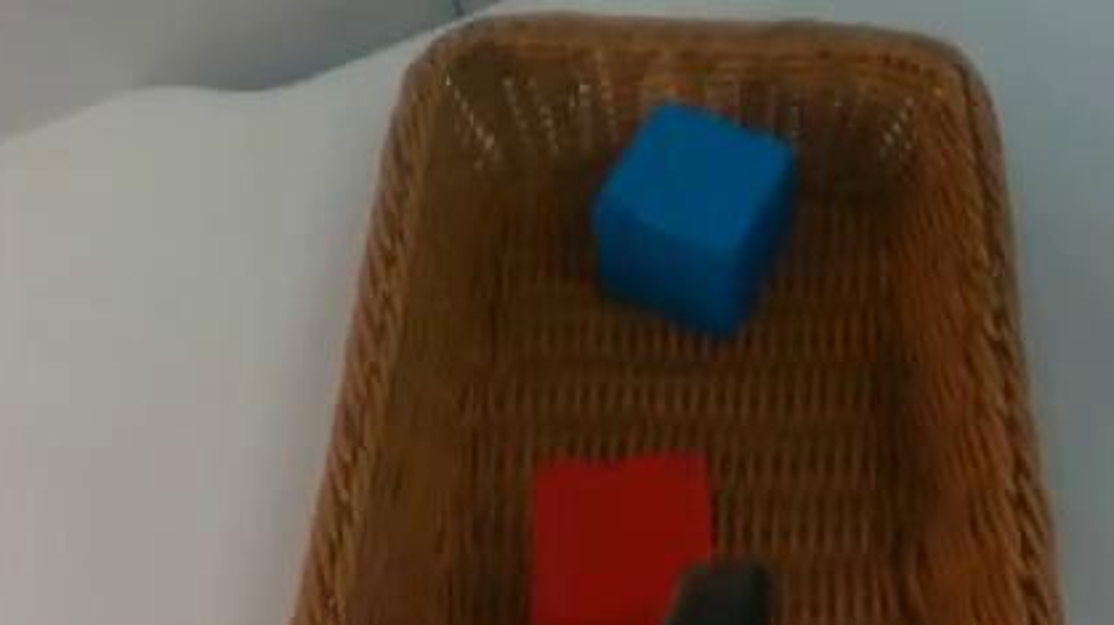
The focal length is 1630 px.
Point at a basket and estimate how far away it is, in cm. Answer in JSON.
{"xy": [365, 434], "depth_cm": 45.2}
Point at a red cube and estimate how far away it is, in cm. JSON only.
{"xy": [620, 565], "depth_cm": 43.0}
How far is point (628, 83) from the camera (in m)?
0.561
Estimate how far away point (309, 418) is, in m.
0.530
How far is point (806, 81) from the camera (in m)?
0.559
